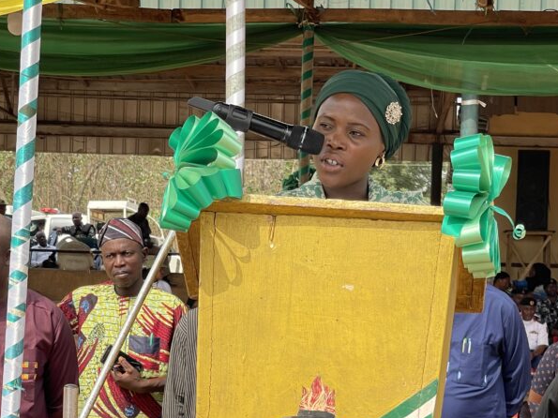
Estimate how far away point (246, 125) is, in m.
2.49
